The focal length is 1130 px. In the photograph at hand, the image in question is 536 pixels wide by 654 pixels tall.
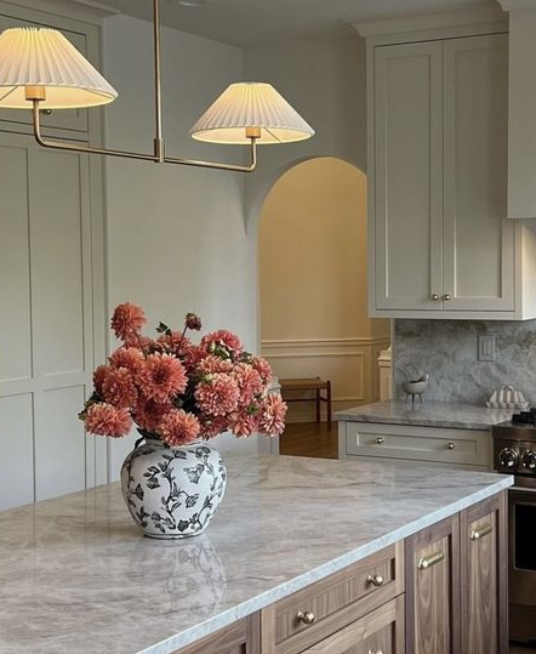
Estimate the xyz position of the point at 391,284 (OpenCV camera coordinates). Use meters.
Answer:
(0.58, -0.20, 5.30)

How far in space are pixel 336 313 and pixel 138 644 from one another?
8.58m

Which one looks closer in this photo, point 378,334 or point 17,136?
point 17,136

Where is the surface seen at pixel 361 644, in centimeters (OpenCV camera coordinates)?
(23, 77, 272)

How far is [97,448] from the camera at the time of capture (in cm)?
508

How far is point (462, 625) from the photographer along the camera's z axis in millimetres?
3222

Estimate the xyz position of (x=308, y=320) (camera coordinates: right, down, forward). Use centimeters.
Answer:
(38, -6, 1050)

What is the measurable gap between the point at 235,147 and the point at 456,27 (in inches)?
57.5

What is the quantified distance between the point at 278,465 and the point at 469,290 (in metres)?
1.74

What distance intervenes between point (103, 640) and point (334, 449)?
6.90 metres

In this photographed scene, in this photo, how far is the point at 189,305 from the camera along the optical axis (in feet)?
18.3

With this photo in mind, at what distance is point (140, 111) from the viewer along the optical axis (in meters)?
5.28

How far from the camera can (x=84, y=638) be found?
79.6 inches

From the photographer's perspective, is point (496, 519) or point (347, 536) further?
point (496, 519)

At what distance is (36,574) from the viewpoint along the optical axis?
244cm

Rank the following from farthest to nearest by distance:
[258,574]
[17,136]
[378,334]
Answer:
[378,334] > [17,136] > [258,574]

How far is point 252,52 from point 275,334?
484cm

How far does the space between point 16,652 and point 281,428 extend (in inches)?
40.0

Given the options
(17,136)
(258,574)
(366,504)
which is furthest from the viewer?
(17,136)

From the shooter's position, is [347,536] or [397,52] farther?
[397,52]

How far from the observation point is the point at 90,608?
220 cm

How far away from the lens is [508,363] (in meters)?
5.31

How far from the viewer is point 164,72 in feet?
17.8
